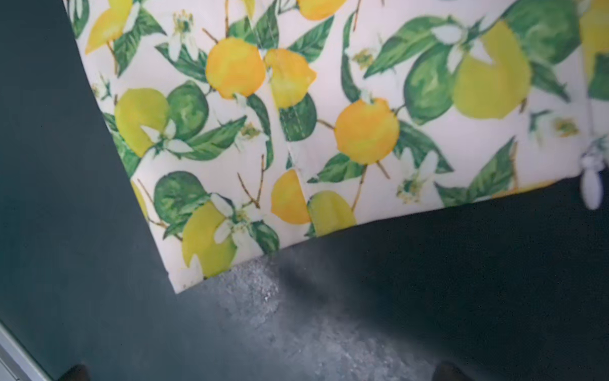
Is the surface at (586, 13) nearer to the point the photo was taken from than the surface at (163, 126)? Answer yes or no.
Yes
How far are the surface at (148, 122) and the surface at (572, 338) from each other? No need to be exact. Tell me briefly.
approx 170 millimetres
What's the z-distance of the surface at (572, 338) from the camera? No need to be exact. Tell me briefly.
126 millimetres or so.
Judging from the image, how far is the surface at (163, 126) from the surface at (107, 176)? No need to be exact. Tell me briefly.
It's about 63 millimetres.
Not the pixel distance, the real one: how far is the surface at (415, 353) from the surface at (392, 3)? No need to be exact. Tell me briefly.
Roughly 120 millimetres in a straight line.
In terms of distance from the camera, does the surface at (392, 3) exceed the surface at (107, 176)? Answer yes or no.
No
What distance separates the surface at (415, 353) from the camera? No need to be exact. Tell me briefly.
Its depth is about 138 millimetres.
